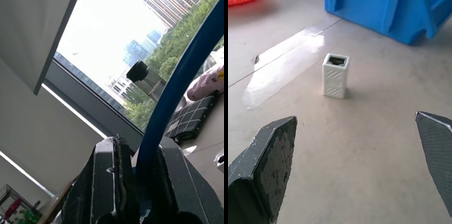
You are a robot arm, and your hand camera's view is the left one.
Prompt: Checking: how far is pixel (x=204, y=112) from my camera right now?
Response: 0.504 meters or so.

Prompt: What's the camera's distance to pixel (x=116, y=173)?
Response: About 0.067 meters.

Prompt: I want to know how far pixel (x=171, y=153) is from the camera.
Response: Maybe 0.077 meters.

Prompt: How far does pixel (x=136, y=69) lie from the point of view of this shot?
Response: Looks like 0.712 meters.

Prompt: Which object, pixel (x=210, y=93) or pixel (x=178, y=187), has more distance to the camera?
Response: Probably pixel (x=210, y=93).

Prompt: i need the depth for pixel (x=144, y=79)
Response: Roughly 0.696 meters from the viewpoint.

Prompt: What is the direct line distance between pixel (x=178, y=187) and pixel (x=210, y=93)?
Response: Best guess: 0.521 meters.

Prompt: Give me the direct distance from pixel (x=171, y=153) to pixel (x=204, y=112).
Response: 0.464 meters

